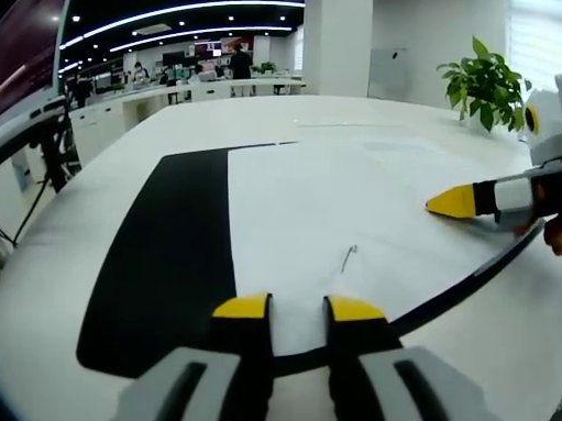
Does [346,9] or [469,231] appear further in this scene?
[346,9]

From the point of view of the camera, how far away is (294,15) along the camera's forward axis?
4.93 meters

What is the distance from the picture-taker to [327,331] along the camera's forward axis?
0.333ft

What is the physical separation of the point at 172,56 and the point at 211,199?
6.00 meters

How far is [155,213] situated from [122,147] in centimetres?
32.0

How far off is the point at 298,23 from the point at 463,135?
23.003ft

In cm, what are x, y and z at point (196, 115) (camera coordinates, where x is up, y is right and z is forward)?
(26.8, -25.0, 60.0)

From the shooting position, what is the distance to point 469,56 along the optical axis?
1476 millimetres

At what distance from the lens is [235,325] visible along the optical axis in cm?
9.1

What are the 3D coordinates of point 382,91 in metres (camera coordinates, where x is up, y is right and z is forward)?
(1.863, 1.585, 3.052)

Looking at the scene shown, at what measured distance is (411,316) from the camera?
0.11 m

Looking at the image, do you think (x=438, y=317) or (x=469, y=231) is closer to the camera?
(x=438, y=317)

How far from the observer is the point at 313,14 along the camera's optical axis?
6.958 ft

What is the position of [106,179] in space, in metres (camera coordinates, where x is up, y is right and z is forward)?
(0.038, -0.261, 0.269)

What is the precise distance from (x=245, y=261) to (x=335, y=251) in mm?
61

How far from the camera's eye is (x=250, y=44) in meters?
5.69

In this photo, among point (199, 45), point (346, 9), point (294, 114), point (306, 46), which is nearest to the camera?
point (294, 114)

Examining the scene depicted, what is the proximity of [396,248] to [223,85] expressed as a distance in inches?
90.97

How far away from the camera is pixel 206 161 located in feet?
1.00

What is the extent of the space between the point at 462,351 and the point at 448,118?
108.0 centimetres

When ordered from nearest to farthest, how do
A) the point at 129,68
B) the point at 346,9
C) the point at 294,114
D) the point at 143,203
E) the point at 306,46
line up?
the point at 143,203 → the point at 294,114 → the point at 346,9 → the point at 306,46 → the point at 129,68

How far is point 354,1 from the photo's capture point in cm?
185.5

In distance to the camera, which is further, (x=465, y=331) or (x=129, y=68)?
(x=129, y=68)
